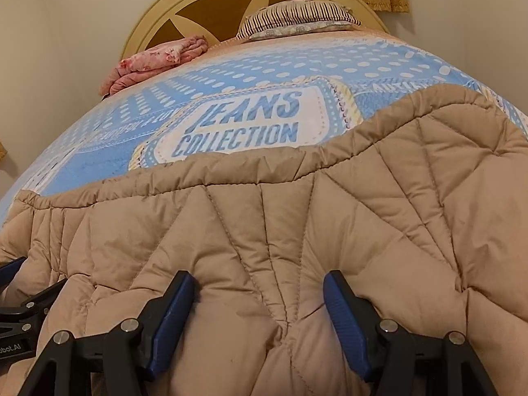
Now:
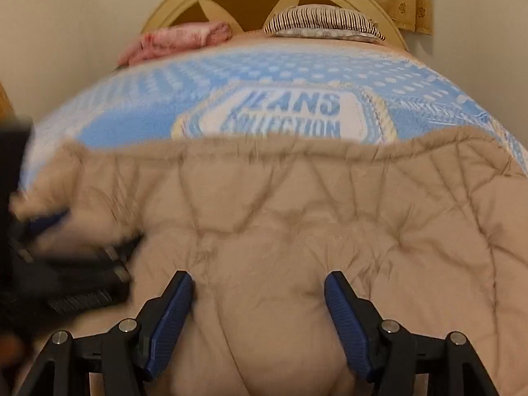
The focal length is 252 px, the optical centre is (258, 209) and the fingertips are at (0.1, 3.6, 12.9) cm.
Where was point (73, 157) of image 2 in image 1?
[26, 206]
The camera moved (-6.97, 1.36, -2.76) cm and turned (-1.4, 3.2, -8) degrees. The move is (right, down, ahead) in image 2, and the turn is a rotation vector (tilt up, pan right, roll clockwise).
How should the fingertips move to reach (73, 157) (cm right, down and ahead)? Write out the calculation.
In image 1: (26, 206)
Lens distortion: too large to triangulate
Estimated depth ≈ 21.5 cm
Right of the camera ≈ -20.3 cm
Down from the camera ≈ -5.7 cm
From the fingertips = (right, down, depth) - fingertips = (-20.3, -5.7, 21.5) - (0.1, 3.6, 12.9) = (-20.4, -9.3, 8.6) cm
If I closed now, would that point be between the fingertips? no
